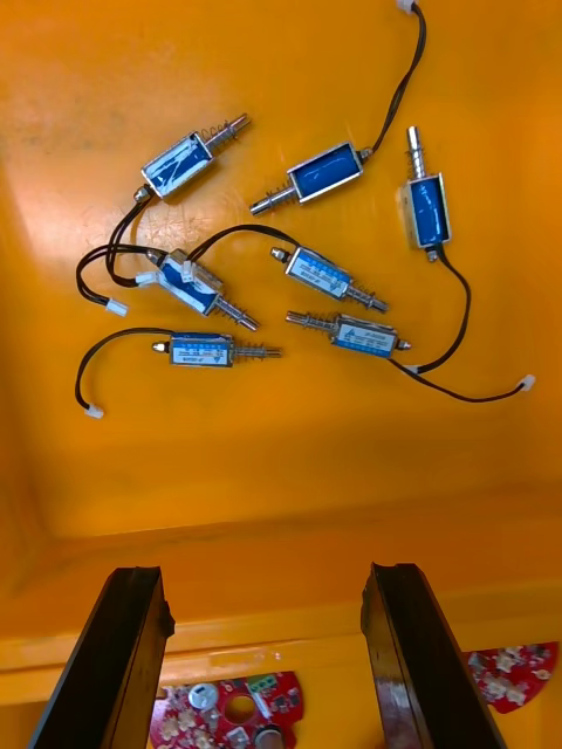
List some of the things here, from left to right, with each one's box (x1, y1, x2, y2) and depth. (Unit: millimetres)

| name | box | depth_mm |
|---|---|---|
| red circuit board | [150, 672, 303, 749] | 265 |
| red circuit board | [464, 641, 558, 714] | 256 |

